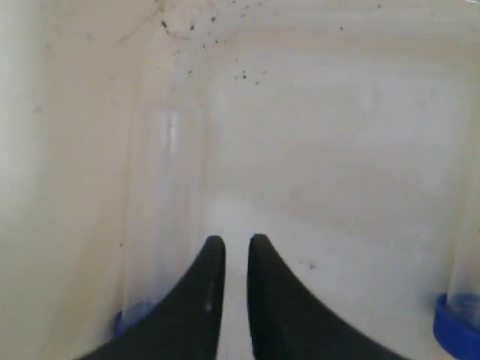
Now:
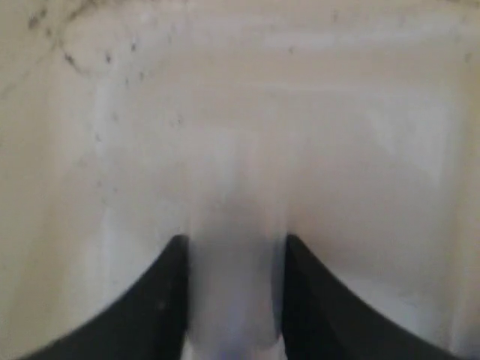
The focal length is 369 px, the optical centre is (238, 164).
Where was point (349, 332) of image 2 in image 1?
on the gripper
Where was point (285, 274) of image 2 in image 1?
on the gripper
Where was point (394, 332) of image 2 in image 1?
on the gripper
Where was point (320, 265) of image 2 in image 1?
on the gripper
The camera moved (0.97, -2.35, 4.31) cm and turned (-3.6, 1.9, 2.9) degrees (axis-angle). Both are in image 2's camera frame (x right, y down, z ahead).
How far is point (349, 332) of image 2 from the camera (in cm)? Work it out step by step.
Same point in image 1: it moves with the camera, so can't triangulate
Estimated depth ~ 6.8 cm
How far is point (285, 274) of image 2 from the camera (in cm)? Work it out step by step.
Same point in image 1: it moves with the camera, so can't triangulate
Estimated depth ~ 10.0 cm
